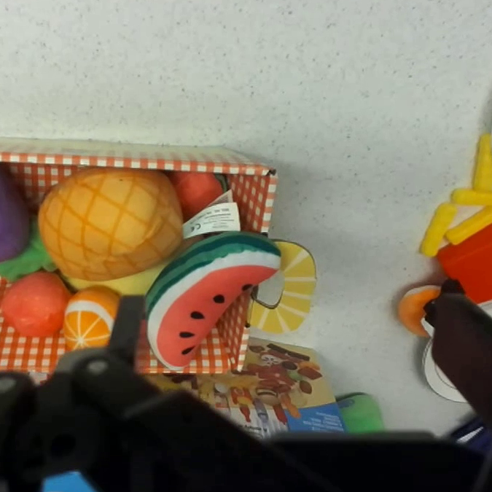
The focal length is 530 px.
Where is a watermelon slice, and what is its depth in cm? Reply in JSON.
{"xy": [229, 262], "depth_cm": 34.8}
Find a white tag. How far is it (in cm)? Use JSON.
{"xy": [217, 219], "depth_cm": 37.4}
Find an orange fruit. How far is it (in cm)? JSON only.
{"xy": [94, 302], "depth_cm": 40.4}
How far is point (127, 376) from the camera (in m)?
0.112
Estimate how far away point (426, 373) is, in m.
0.576
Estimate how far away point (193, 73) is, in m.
0.409
